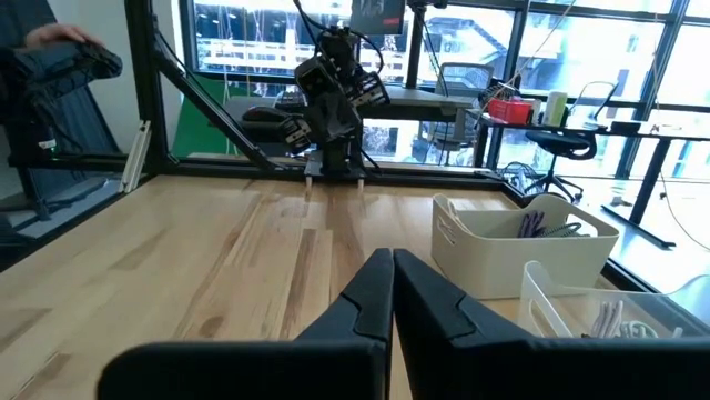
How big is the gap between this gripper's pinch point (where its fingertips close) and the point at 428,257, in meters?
0.402

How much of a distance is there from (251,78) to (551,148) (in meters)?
2.841

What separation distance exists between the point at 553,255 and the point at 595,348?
0.406m

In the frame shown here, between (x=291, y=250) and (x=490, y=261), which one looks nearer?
(x=490, y=261)

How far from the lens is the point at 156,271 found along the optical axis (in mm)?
416

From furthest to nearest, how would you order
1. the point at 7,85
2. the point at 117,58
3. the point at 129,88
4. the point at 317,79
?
the point at 129,88
the point at 117,58
the point at 7,85
the point at 317,79

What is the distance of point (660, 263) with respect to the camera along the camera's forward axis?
2.322 metres

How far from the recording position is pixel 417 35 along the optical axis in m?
1.430

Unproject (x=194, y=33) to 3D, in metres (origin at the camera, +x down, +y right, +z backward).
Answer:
(-1.560, -1.556, -3.322)

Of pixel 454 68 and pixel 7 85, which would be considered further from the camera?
pixel 454 68

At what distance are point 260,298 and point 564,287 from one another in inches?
13.72

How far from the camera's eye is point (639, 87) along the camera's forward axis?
12.211 ft

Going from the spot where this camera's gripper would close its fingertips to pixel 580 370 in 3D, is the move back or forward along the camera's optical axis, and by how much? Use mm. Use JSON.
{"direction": "back", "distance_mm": 74}

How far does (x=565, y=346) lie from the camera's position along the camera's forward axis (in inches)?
1.37

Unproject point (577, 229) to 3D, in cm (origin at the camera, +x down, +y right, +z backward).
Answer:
(3.8, 29.0, -47.8)

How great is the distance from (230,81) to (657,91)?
439.8 centimetres

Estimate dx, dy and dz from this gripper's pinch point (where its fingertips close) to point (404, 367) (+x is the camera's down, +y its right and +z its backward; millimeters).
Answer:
(127, 27, -205)

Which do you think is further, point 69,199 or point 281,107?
point 69,199

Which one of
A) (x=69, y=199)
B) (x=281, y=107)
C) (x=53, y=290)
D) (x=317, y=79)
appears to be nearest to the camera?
(x=53, y=290)

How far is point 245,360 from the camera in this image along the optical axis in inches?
1.37

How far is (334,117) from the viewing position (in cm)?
52.6

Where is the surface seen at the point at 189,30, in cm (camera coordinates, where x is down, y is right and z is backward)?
(-158.0, -159.7, -329.8)

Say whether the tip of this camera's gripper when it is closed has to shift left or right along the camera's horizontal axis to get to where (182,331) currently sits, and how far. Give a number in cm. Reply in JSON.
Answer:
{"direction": "left", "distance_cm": 17.7}

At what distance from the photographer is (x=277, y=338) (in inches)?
13.15

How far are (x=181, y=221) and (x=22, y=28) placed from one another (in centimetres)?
262.7

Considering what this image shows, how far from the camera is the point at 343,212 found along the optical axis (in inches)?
24.21

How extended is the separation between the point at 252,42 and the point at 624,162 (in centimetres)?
389.3
